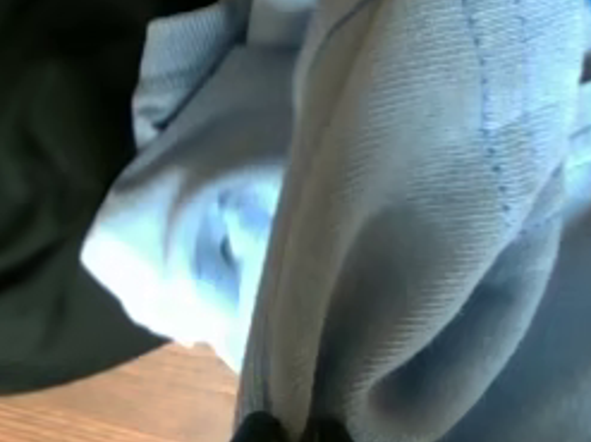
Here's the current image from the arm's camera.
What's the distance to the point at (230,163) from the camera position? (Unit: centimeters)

19.4 cm

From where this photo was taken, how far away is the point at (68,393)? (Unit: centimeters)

34.9 cm

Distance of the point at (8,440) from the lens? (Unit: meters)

0.377 m

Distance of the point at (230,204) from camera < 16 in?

yep

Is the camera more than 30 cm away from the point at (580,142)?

nope

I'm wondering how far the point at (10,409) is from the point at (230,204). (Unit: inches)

8.7 in

